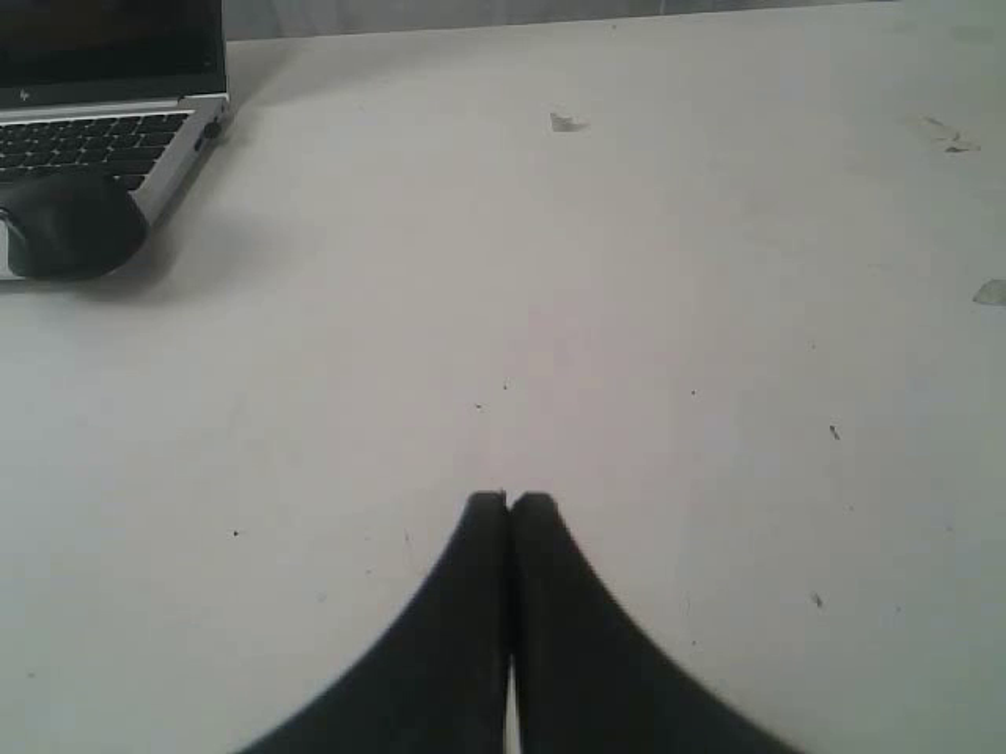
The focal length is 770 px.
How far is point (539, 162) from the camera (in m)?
0.484
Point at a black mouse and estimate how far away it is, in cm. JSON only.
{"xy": [79, 226], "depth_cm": 38.2}
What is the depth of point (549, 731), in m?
0.062
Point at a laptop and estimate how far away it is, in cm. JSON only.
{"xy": [113, 85], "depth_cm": 54.7}
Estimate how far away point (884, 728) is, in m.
0.223
